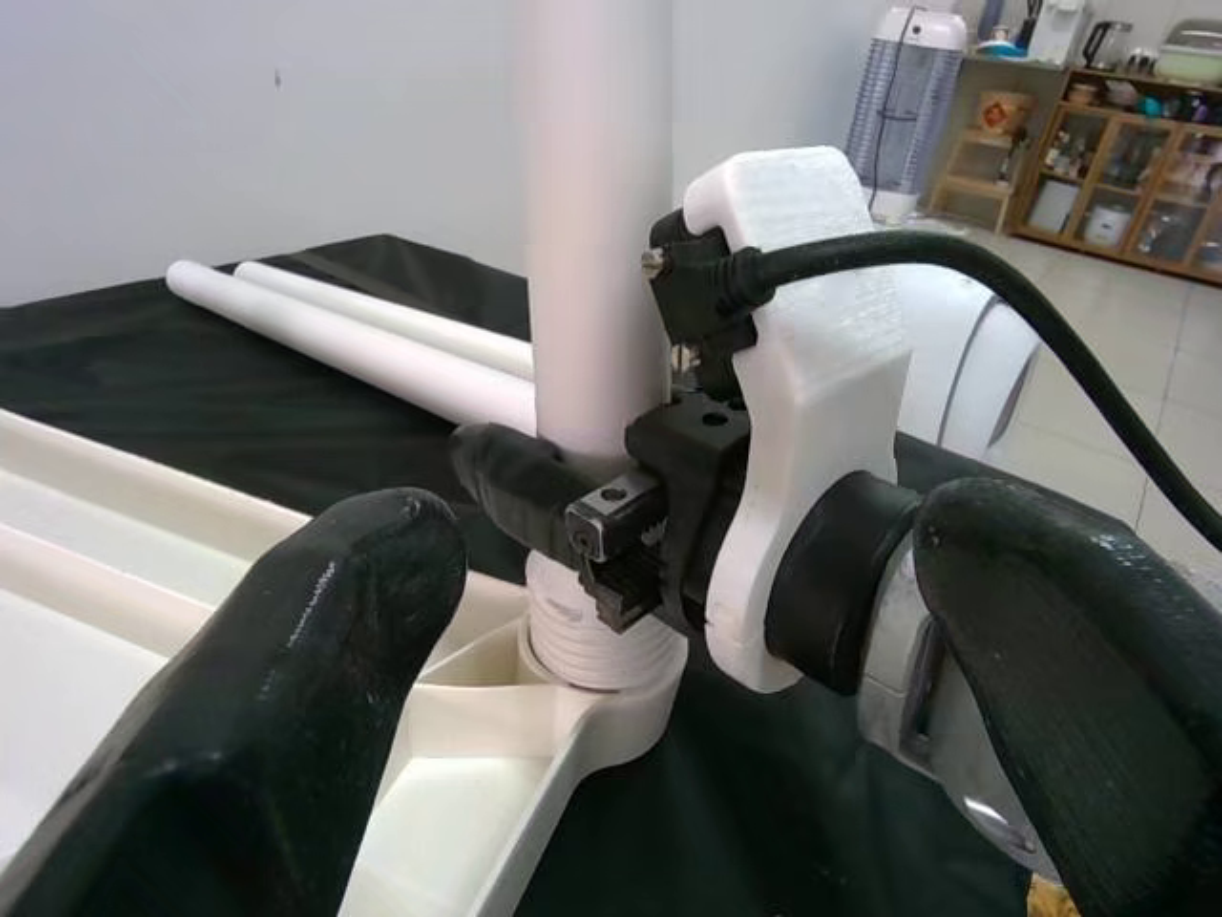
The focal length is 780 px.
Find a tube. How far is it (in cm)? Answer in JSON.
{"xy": [451, 386], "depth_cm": 38.1}
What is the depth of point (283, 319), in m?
0.47
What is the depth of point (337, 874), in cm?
6.8
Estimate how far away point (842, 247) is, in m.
0.14
